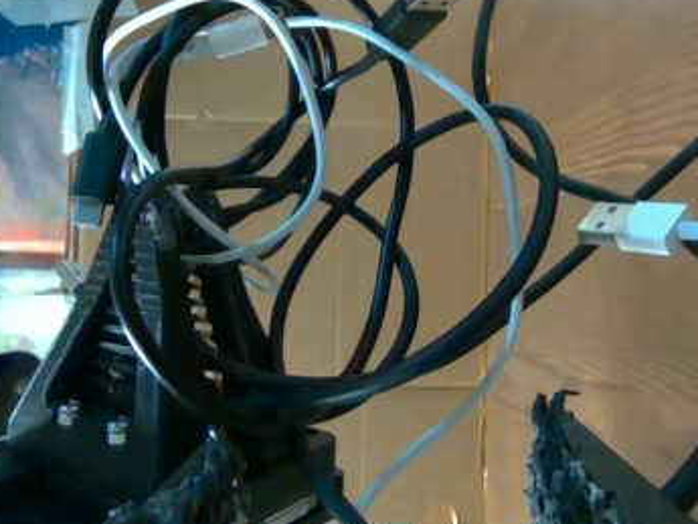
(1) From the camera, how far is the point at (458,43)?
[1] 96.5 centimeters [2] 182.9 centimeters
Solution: [1]
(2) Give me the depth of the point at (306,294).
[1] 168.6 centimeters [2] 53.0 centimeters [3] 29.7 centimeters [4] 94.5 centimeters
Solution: [4]
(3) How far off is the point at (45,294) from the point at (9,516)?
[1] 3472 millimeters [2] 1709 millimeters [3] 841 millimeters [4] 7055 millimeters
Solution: [3]
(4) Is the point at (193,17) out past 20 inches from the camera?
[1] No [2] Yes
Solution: [1]
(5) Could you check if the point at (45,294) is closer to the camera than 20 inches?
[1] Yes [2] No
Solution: [2]
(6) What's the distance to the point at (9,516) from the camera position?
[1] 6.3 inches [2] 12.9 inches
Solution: [1]
